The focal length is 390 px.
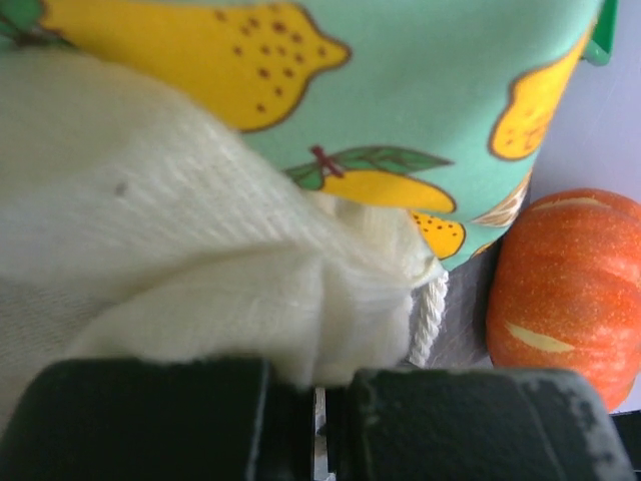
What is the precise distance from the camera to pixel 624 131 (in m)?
0.439

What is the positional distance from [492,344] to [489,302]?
0.042 m

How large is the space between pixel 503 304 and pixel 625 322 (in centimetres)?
9.3

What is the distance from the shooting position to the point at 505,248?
15.41 inches

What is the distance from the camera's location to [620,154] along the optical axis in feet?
1.461

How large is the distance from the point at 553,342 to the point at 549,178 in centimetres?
25.1

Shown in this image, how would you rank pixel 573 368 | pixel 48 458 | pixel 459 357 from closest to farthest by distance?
pixel 48 458 < pixel 573 368 < pixel 459 357

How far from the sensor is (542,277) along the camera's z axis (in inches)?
13.34

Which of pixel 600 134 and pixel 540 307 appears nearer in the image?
pixel 540 307

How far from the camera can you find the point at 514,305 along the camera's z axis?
13.98 inches

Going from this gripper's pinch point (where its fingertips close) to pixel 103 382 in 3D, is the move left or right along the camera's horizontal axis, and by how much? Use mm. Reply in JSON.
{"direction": "left", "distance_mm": 16}

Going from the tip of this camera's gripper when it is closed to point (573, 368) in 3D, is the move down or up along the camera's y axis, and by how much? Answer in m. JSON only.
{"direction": "down", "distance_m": 0.086}

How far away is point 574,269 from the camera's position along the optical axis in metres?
0.327

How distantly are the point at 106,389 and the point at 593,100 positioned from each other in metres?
0.561

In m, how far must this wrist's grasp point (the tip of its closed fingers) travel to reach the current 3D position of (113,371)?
0.117

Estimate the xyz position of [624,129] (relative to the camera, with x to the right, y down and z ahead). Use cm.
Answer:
(33.6, -12.6, 43.9)

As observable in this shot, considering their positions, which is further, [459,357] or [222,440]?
[459,357]

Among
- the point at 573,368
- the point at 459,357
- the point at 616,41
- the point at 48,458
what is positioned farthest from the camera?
the point at 616,41

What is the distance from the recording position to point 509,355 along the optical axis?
1.192 ft

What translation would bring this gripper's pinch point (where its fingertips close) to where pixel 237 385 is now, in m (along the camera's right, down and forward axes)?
(-0.005, -0.008, -0.117)

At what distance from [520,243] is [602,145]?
7.77 inches

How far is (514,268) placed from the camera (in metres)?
0.367

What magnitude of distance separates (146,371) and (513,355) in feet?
1.267

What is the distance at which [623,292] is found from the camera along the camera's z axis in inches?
12.41

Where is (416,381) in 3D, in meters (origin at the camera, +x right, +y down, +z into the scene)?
(0.008, 0.012, 0.033)

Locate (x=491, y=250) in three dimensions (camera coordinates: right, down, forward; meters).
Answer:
(0.172, 0.009, 0.408)

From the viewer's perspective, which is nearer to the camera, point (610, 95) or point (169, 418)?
point (169, 418)
